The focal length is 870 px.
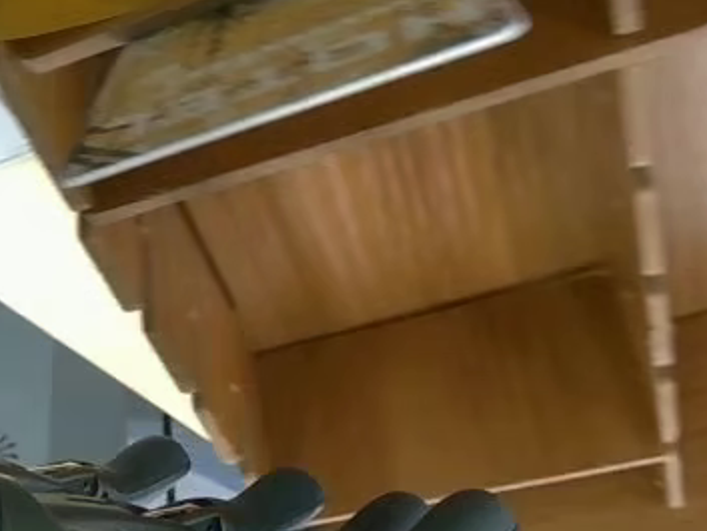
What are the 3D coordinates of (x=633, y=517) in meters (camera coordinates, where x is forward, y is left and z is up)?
(0.230, -0.072, -0.066)

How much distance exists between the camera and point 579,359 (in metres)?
0.23

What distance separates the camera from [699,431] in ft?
0.78

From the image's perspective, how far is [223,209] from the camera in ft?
0.71

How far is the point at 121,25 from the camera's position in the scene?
141 mm

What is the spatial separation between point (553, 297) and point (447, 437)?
0.156 feet

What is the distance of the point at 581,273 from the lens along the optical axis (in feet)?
0.78

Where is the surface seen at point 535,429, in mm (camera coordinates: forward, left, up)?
(221, -45, -41)

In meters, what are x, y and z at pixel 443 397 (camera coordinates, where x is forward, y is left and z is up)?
(0.231, -0.023, -0.035)

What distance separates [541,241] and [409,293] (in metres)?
0.04

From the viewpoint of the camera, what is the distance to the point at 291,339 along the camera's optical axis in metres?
0.25

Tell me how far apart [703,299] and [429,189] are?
0.09m

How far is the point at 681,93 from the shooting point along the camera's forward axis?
8.35 inches

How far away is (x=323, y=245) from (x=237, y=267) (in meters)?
0.02

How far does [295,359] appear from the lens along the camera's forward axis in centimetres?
24.5

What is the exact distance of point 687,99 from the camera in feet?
0.70

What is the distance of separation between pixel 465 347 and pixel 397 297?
0.02 m
